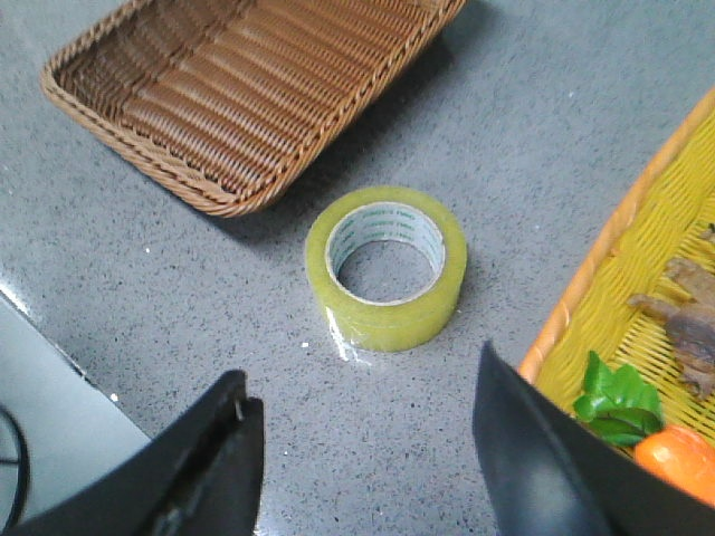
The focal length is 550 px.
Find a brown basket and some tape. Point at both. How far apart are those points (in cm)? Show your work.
Brown basket: pixel (219, 95), depth ≈ 50.3 cm
Tape: pixel (381, 212), depth ≈ 40.2 cm
Offset across the image ≈ 18.3 cm
Depth offset = 50.3 - 40.2 = 10.1 cm
Distance = √(offset across the image² + depth offset²) = √(18.3² + 10.1²) = 20.9 cm
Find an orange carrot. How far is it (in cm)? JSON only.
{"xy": [676, 452], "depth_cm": 29.6}
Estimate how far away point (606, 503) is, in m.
0.07
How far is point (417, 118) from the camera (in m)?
0.49
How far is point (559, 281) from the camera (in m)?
0.41
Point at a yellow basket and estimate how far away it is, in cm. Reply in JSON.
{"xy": [656, 226], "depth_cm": 38.4}
